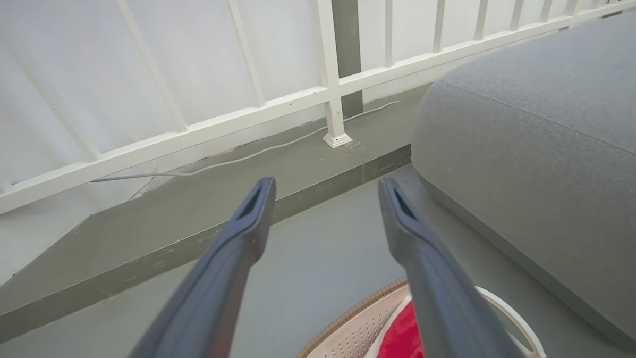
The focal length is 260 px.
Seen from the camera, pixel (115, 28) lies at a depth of 622 millimetres.
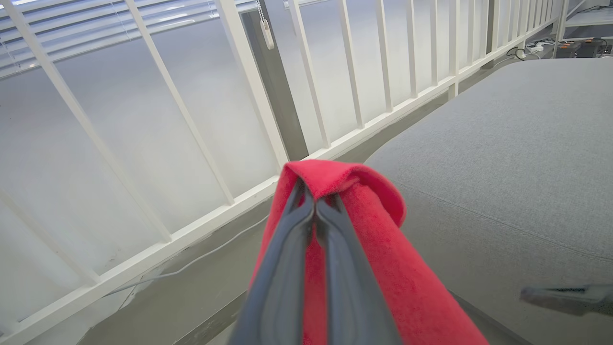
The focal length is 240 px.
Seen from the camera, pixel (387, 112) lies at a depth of 1050 millimetres.
